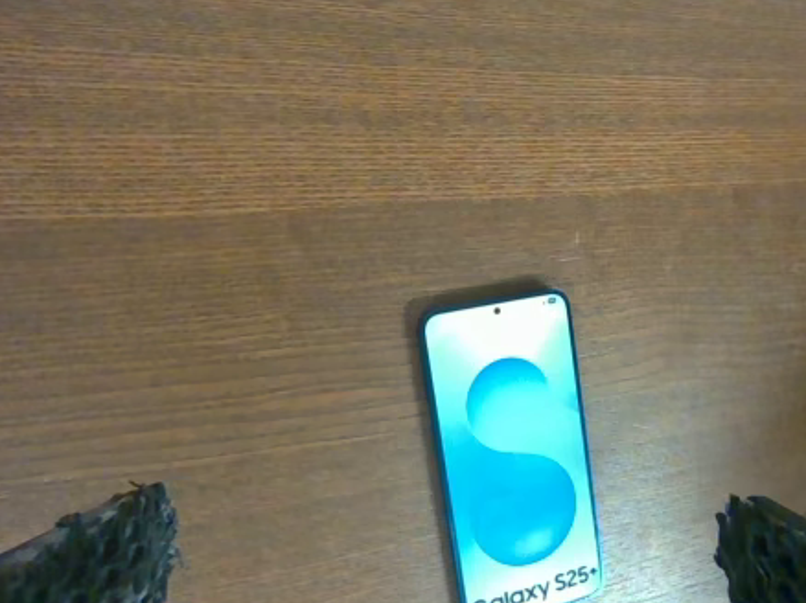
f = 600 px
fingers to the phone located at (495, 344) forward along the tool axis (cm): 17.7
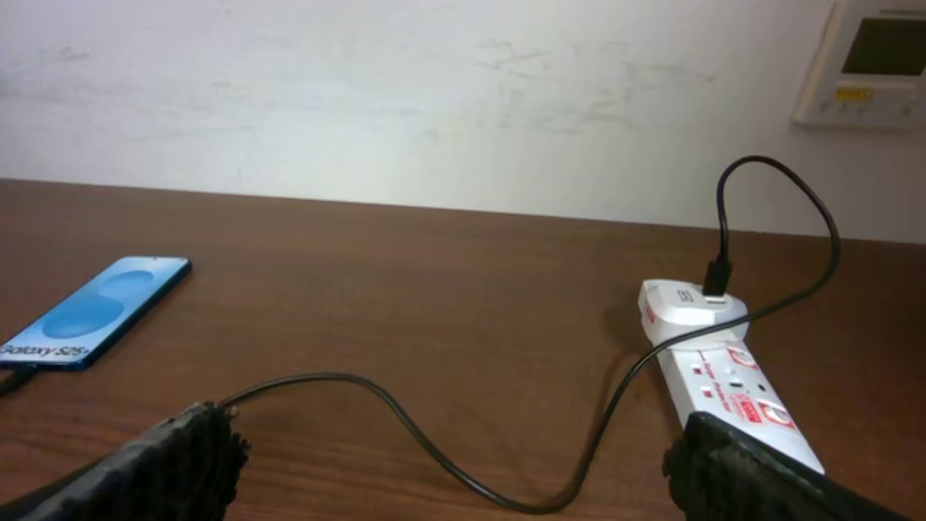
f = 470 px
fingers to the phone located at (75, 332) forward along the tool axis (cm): 23.6
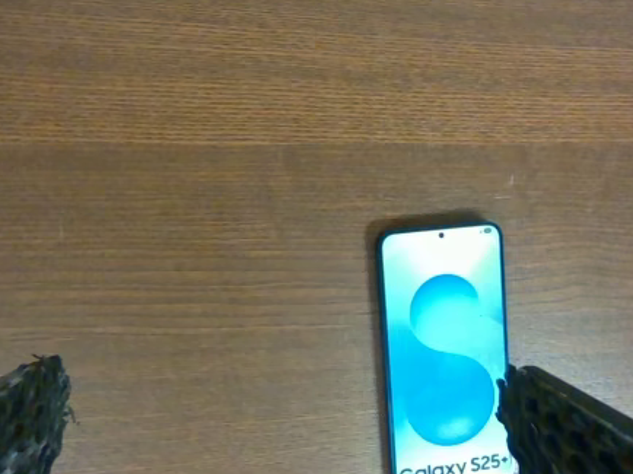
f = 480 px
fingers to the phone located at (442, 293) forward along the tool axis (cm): 15.8
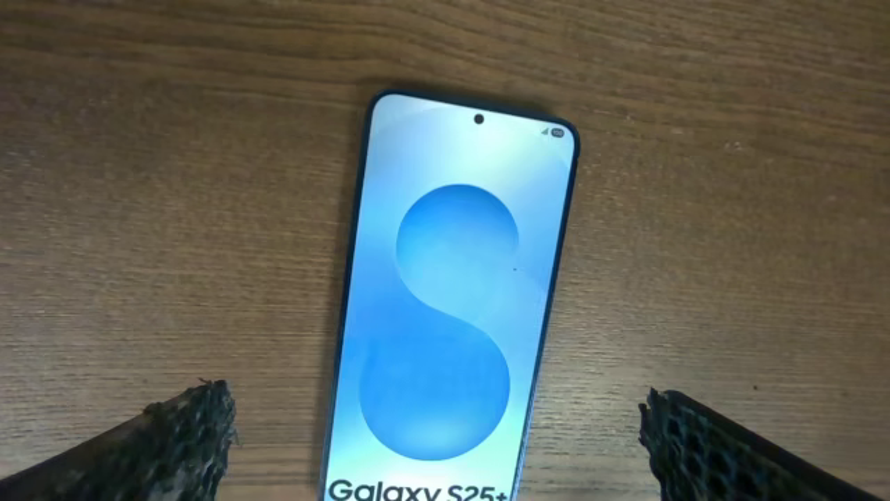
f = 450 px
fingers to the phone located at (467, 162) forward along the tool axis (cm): 8.5
